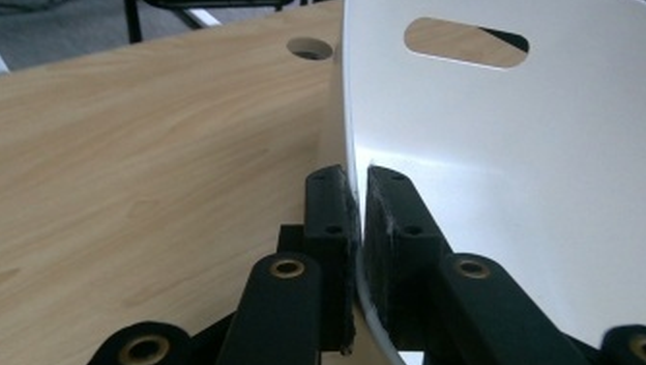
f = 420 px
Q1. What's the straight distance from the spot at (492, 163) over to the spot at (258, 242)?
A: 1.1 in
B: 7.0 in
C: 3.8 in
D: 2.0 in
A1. B

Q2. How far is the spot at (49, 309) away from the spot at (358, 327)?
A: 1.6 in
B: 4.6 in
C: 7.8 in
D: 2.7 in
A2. C

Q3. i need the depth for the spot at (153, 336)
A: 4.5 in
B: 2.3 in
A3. B

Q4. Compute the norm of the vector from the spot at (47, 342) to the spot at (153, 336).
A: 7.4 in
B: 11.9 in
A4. A

